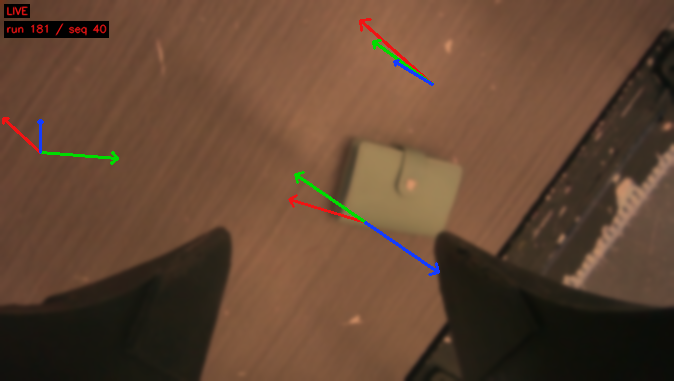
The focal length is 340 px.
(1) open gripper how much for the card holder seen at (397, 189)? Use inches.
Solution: 3 inches
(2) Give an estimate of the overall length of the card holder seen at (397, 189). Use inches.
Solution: 4 inches
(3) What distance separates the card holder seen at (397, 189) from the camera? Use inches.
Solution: 12 inches
